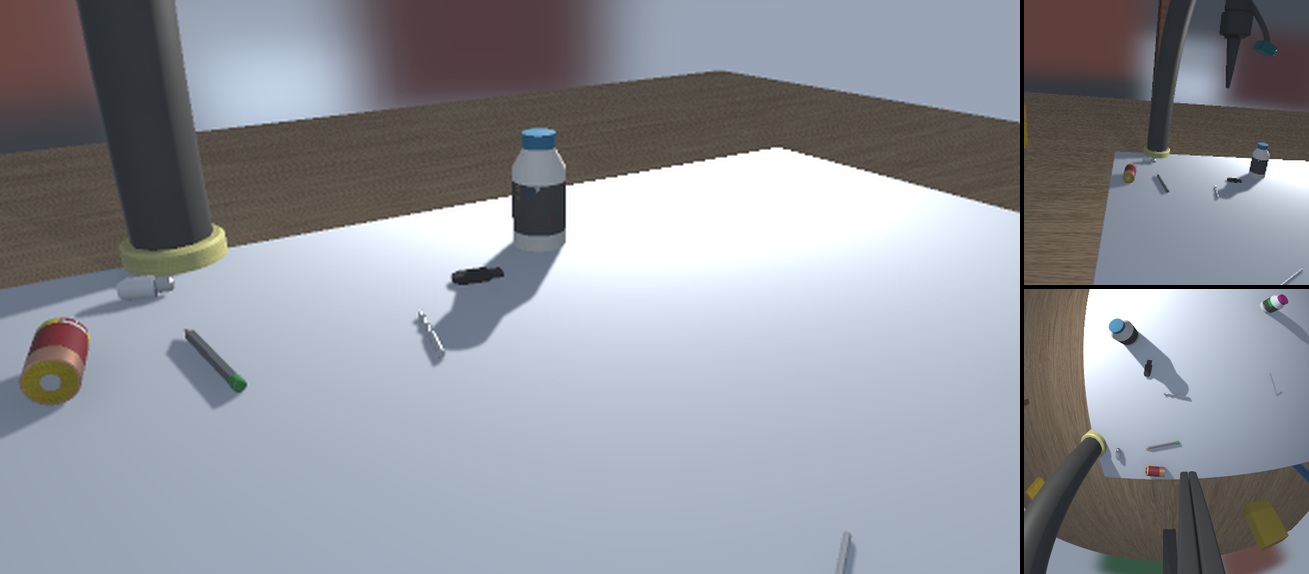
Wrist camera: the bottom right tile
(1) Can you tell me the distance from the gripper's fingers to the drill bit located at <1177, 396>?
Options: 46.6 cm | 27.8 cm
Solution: 27.8 cm
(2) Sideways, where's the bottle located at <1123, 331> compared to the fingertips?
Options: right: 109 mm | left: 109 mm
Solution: left: 109 mm
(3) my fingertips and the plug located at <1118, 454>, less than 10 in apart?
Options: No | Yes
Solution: No
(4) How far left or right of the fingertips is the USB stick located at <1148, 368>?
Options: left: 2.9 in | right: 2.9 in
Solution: left: 2.9 in
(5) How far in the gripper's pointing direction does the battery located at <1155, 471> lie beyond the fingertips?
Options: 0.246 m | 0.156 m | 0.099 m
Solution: 0.246 m
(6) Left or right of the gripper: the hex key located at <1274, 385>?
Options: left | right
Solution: right
